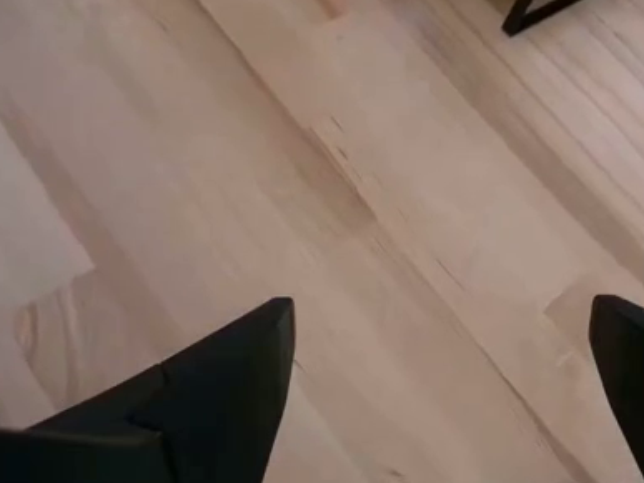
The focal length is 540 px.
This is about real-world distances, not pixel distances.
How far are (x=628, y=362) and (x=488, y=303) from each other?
8.91 inches

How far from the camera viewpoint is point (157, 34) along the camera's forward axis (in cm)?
35.5

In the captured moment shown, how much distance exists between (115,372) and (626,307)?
243mm

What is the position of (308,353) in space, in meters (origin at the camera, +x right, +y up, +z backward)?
(-0.006, -0.058, -0.285)

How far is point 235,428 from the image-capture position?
0.262 ft

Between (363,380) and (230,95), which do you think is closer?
(363,380)

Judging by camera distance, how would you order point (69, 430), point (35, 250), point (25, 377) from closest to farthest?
point (69, 430), point (25, 377), point (35, 250)

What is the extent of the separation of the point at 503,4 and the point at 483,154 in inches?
5.85

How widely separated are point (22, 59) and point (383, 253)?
0.240 m

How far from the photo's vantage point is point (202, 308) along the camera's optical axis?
0.290 meters

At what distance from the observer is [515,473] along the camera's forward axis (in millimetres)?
271

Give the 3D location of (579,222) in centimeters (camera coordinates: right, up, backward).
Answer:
(17.0, 1.2, -33.6)

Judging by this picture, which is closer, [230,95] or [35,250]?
[35,250]

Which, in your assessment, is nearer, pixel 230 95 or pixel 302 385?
pixel 302 385

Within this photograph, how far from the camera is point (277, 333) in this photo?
0.094 meters

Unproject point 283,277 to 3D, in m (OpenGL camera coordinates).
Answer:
(-0.020, -0.019, -0.300)

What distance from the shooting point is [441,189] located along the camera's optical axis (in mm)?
334

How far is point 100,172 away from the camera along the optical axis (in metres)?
0.314

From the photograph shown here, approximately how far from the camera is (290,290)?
29.8cm

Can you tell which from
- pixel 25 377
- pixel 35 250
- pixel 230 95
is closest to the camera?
pixel 25 377

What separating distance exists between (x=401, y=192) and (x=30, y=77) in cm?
22.6

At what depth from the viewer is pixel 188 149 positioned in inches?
12.81

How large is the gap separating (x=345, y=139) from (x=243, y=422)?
275 mm
